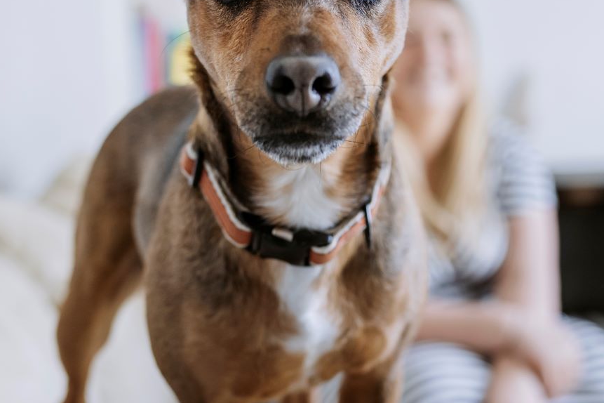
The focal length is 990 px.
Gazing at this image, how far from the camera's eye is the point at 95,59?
395 centimetres

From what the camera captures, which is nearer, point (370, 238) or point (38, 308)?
point (370, 238)

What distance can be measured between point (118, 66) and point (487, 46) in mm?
1537

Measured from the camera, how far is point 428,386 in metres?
1.67

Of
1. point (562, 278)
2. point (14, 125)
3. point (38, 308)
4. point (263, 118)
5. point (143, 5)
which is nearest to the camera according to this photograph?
point (263, 118)

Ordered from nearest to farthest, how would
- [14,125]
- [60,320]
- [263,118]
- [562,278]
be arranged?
[263,118] < [60,320] < [14,125] < [562,278]

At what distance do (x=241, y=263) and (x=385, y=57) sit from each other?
0.22m

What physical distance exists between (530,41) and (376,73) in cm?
335

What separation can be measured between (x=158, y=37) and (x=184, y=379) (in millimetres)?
3917

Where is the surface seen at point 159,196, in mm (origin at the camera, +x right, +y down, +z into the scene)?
(-144, -5, 1026)

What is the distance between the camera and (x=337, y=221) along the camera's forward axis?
0.88 metres

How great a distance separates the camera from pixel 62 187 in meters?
2.46

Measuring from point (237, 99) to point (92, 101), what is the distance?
3.23 m

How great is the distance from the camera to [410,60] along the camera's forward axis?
73.6 inches

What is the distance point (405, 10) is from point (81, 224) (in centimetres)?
46

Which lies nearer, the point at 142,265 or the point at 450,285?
the point at 142,265

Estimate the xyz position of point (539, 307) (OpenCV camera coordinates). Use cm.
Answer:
(45, 20, 185)

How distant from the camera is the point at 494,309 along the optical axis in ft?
5.77

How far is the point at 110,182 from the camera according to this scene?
44.6 inches

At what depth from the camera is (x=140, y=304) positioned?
2.10 meters

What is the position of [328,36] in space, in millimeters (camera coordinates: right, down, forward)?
(21, -130, 771)

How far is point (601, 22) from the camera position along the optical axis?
3.96 meters
